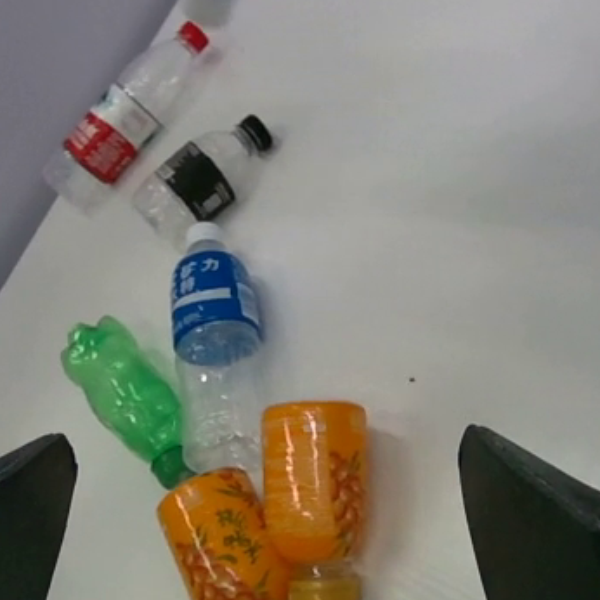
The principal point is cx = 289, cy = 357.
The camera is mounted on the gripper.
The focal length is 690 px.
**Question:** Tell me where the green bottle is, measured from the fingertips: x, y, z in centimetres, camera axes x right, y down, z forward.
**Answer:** [-11.4, 1.0, 36.6]

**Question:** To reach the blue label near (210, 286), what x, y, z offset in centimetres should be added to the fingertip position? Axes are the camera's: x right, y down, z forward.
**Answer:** [-5.2, -7.0, 34.9]

